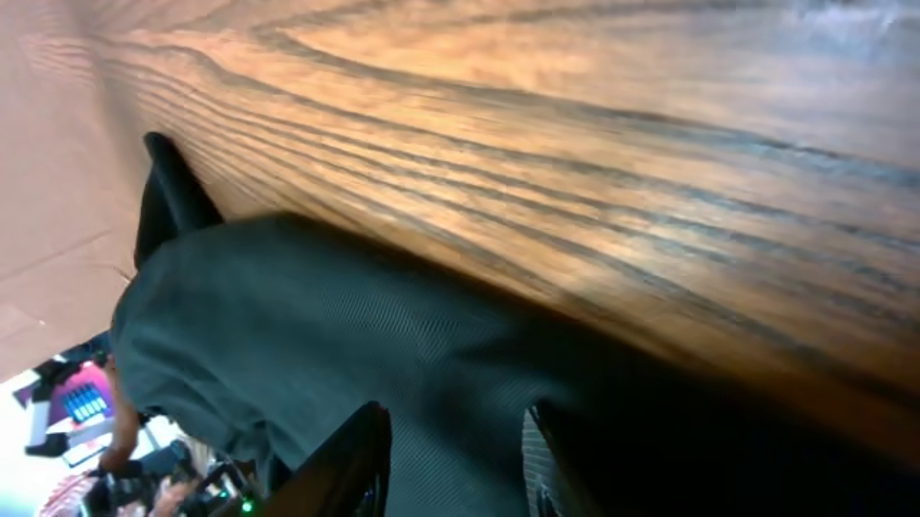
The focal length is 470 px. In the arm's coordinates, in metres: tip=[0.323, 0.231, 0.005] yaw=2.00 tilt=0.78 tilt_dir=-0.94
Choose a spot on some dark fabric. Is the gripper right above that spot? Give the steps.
Dark fabric: at (285, 322)
Where the gripper would land: (472, 412)
Error right in the image ≈ -0.065 m
Error up in the image ≈ -0.009 m, ignoring height (the point only appears above the landing spot because of the viewpoint)
Image right, in the arm's axes = (cos(yaw), sin(yaw)) = (cos(2.00), sin(2.00)) = (-0.416, 0.909)
Image up, in the arm's axes = (-sin(yaw), cos(yaw)) = (-0.909, -0.416)
Move = error right · image right + error up · image up = -0.065 · (-0.416, 0.909) + (-0.009) · (-0.909, -0.416) = (0.035, -0.055) m
New position = tip + move = (0.323, 0.231) + (0.035, -0.055) = (0.358, 0.176) m
Length of the move = √(0.035² + (-0.055)²) = 0.065 m
Lined up (within 0.02 m)? 0.065 ≥ 0.02, so no
